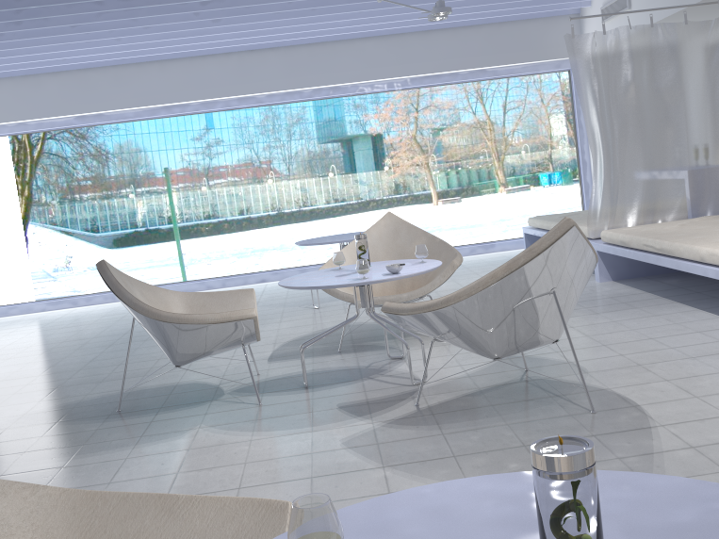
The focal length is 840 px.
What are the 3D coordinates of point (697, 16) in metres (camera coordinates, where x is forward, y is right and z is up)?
(6.96, 2.86, 2.14)

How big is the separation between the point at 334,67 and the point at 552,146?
345 cm

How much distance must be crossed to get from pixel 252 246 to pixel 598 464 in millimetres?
8355

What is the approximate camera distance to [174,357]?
3.99 m

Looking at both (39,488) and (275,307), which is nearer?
(39,488)

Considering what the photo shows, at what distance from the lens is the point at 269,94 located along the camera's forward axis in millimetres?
8905

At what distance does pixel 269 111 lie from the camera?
10.5 metres

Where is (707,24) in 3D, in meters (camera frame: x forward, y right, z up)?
(6.16, 2.61, 1.84)

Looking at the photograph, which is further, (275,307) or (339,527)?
(275,307)

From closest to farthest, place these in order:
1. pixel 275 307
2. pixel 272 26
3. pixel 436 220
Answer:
pixel 275 307 → pixel 272 26 → pixel 436 220

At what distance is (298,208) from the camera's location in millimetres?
10677

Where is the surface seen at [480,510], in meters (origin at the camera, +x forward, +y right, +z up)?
(1.14, 0.16, -0.33)

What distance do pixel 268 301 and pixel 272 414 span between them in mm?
3840

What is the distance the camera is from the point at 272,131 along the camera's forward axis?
34.6ft

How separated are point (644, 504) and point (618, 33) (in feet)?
18.5

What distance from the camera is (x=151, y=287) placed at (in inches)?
175

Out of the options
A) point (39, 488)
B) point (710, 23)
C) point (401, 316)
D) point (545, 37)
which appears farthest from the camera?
point (545, 37)

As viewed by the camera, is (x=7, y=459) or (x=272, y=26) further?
(x=272, y=26)

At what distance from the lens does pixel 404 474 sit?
2811 millimetres

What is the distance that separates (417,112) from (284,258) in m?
2.53

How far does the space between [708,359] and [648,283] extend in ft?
7.50

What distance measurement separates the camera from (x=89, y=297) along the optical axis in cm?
903

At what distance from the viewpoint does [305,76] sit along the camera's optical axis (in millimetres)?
8767
